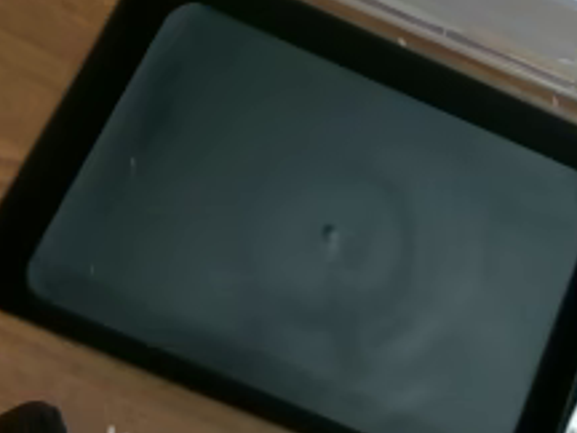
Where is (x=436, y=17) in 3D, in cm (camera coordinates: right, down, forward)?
(7.6, -10.3, 44.1)

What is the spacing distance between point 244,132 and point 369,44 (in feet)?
0.257

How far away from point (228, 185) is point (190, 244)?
0.033 m

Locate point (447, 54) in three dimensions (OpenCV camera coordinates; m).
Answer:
(0.084, -0.086, 0.452)

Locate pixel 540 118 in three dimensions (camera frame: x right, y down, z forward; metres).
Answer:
(0.133, -0.051, 0.444)

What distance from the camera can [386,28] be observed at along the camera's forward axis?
45.5 cm

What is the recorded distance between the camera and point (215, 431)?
0.429 m

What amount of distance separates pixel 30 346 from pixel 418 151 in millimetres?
202

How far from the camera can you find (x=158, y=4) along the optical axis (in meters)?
0.462

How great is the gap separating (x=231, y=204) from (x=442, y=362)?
0.129 m

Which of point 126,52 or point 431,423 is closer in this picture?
point 431,423

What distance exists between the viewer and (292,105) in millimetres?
452

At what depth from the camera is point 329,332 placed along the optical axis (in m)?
0.434

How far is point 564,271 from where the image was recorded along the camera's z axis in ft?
1.419

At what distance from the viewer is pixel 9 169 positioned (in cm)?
45.3

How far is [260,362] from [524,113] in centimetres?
18.3

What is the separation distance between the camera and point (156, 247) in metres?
0.444

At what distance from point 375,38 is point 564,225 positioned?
13.9 cm

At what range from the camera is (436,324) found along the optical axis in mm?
431
